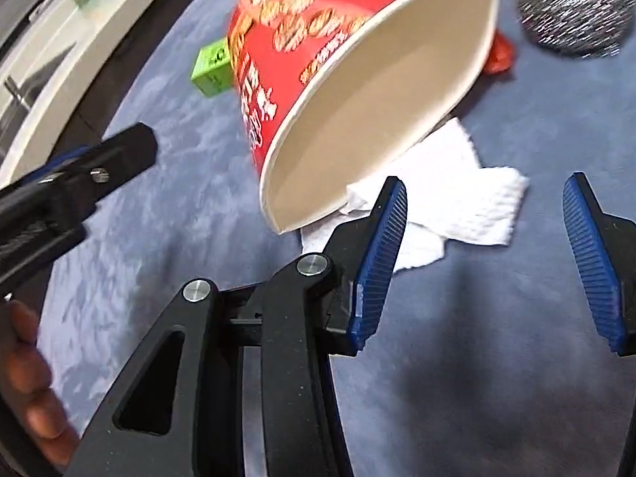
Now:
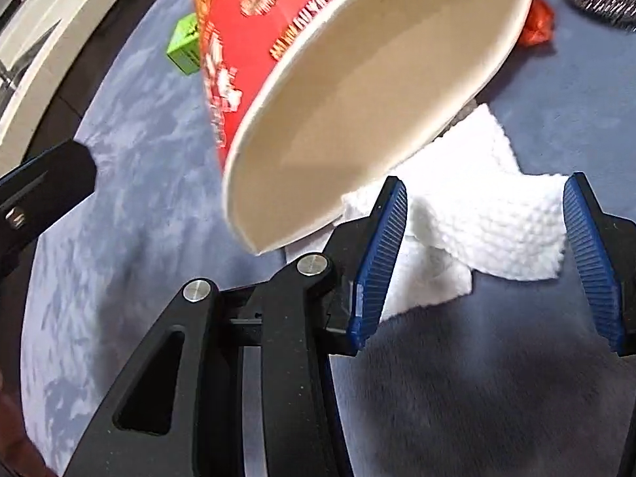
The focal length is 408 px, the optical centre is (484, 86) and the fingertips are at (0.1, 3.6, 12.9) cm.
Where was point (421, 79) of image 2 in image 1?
[406, 100]
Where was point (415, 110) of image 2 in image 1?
[401, 123]
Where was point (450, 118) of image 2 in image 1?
[429, 129]
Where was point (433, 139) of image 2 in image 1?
[414, 144]
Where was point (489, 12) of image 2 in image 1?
[459, 49]
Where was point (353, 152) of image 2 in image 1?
[357, 153]
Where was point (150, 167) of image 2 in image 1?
[177, 175]
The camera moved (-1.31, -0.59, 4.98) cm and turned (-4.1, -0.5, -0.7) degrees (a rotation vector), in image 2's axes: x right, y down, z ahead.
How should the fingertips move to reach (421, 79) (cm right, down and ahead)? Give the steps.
Match in image 1: (406, 100)
Lens distortion: small
Corrected for the turn = (406, 100) rotated by (4.1, 0.5, 0.7) degrees = (410, 70)
Parallax in x = 410 − 421 = -11 px
Pixels from centre = 410 − 484 = -74 px
Depth = (focal length × move right − pixels from centre × move ahead) / parallax = (408 × (-1.31) − (-74) × 4.98) / (-11) = (-534.48 − (-368.52)) / (-11) = -165.96 / (-11) = 15.1 cm
Right of the camera = (x − centre x) × depth / focal length = (421 − 484) × 15.1 / 408 = -2.3 cm
Down from the camera = (y − centre y) × depth / focal length = (79 − 86) × 15.1 / 408 = -0.3 cm
From the fingertips = (right, down, depth) − fingertips = (-2.3, -0.3, 15.1) − (0.1, 3.6, 12.9) = (-2.4, -3.9, 2.2) cm
Between the fingers? no
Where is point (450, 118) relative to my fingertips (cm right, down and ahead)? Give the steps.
Match in image 1: (429, 129)
Lens distortion: small
Corrected for the turn = (429, 129) rotated by (4.1, 0.5, 0.7) degrees = (433, 99)
Parallax in y = 99 − 118 = -19 px
Pixels from centre = 99 − 86 = 13 px
Depth = (focal length × move down − pixels from centre × move ahead) / parallax = (408 × (-0.59) − 13 × 4.98) / (-19) = (-240.72 − 64.74) / (-19) = -305.46 / (-19) = 16.1 cm
Right of the camera = (x − centre x) × depth / focal length = (450 − 484) × 16.1 / 408 = -1.3 cm
Down from the camera = (y − centre y) × depth / focal length = (118 − 86) × 16.1 / 408 = 1.3 cm
From the fingertips = (right, down, depth) − fingertips = (-1.3, 1.3, 16.1) − (0.1, 3.6, 12.9) = (-1.4, -2.3, 3.2) cm
Between the fingers? no
